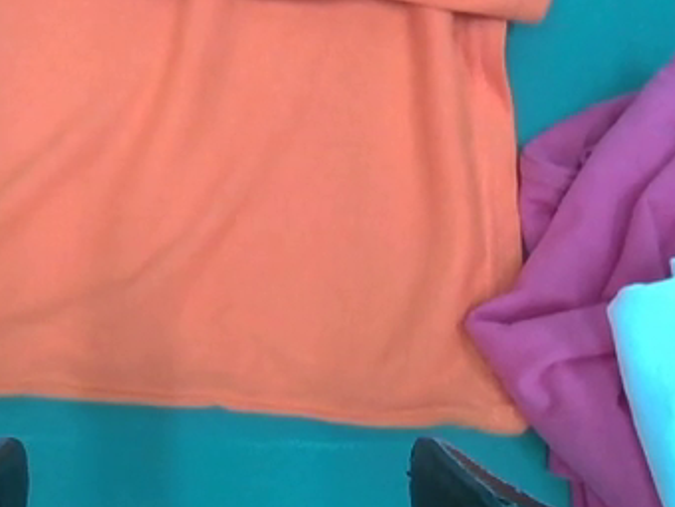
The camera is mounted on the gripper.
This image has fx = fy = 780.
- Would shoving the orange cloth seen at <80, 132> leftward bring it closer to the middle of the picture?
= no
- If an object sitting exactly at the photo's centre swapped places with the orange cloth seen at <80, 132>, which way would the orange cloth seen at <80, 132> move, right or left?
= right
